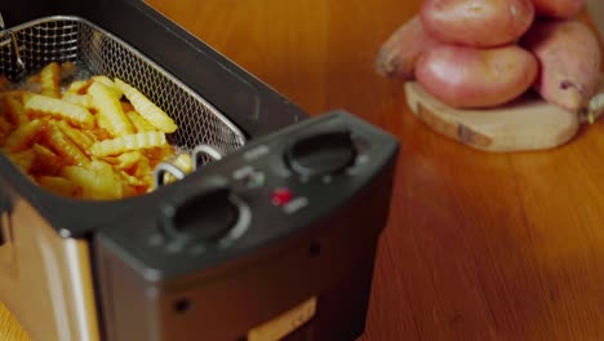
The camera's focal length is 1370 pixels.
How far away from the viewer does the french fry seen at x=128, y=144 sit?
Answer:
96.0 cm
How far off is the wooden cutting board from whoever took this picture?
Answer:
119.6 cm
Which object lies further away from the lens, the red potato seen at x=476, y=74 or the fryer control panel seen at x=258, y=193?
Answer:
the red potato
